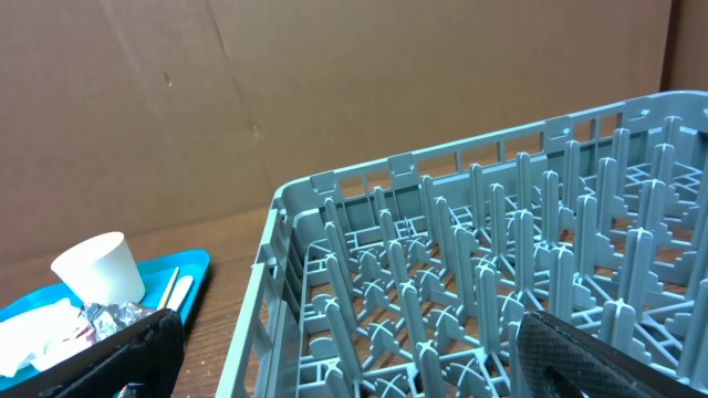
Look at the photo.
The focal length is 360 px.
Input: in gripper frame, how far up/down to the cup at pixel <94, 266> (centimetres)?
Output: down: 15.9 centimetres
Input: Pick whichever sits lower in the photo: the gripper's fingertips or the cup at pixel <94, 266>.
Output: the gripper's fingertips
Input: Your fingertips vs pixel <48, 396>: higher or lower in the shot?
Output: higher
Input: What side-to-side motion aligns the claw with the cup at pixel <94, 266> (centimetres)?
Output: left: 28.1 centimetres
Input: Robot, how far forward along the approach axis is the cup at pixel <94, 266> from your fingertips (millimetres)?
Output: roughly 247 millimetres
